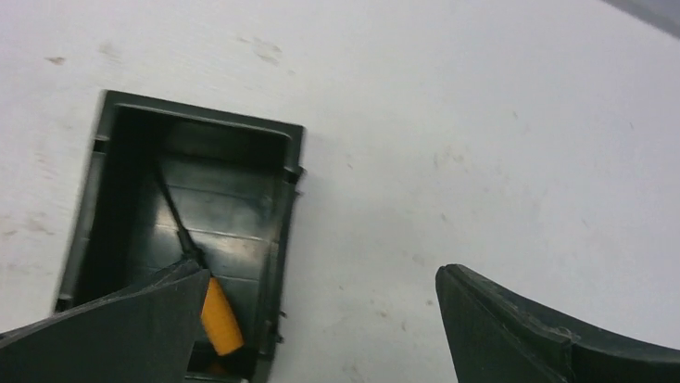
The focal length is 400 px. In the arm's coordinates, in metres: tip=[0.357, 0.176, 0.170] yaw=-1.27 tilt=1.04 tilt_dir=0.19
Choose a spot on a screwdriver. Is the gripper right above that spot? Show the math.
Screwdriver: pixel (222, 331)
Spot straight below the gripper: (281, 279)
Error right in the image ≈ -0.042 m
Error up in the image ≈ -0.035 m
Image right, in the arm's axes = (cos(yaw), sin(yaw)) = (cos(-1.27), sin(-1.27)) = (0.296, -0.955)
Image up, in the arm's axes = (-sin(yaw), cos(yaw)) = (0.955, 0.296)
Move = error right × image right + error up × image up = -0.042 × (0.296, -0.955) + (-0.035) × (0.955, 0.296) = (-0.046, 0.030) m
New position = tip + move = (0.357, 0.176) + (-0.046, 0.030) = (0.311, 0.206) m
Length of the move = √((-0.046)² + 0.030²) = 0.055 m
Lined up (within 0.02 m)? 0.055 ≥ 0.02, so no
